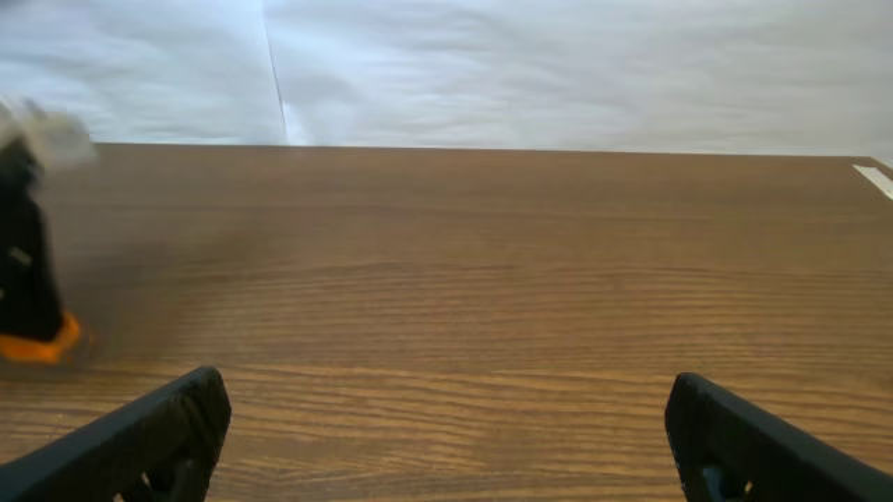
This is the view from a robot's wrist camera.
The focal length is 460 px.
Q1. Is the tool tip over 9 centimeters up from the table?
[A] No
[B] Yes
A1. [B] Yes

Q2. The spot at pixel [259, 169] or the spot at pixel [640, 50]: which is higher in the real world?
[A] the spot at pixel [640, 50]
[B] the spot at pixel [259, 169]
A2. [A] the spot at pixel [640, 50]

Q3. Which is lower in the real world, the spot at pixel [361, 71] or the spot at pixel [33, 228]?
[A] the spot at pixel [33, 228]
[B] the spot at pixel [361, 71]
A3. [B] the spot at pixel [361, 71]

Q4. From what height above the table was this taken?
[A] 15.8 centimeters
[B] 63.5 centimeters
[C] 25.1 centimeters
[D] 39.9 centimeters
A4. [C] 25.1 centimeters

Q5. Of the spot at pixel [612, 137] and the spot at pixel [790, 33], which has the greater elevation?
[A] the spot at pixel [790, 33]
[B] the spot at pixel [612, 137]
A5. [A] the spot at pixel [790, 33]

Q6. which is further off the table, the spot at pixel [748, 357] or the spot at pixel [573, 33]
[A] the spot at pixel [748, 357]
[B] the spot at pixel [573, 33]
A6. [B] the spot at pixel [573, 33]

